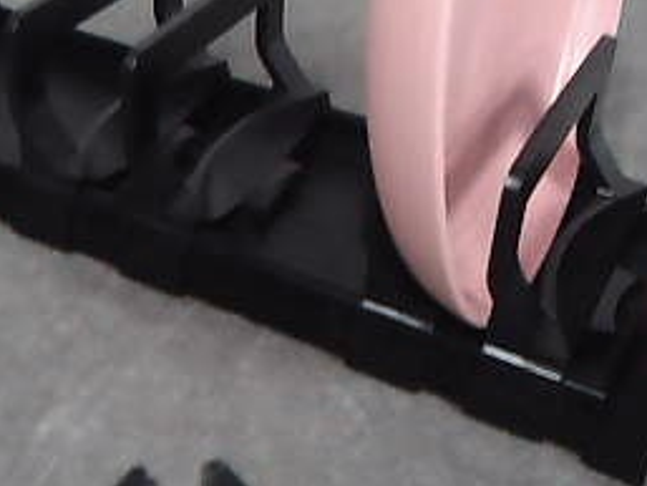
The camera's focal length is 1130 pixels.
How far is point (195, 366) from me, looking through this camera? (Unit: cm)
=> roughly 33.9 centimetres
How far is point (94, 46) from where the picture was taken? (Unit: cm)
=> roughly 46.3 centimetres
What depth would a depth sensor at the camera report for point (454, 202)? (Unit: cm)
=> roughly 35.1 centimetres
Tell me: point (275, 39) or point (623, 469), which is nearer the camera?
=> point (623, 469)
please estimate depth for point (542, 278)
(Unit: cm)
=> roughly 35.1 centimetres
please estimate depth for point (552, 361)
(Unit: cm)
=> roughly 32.8 centimetres
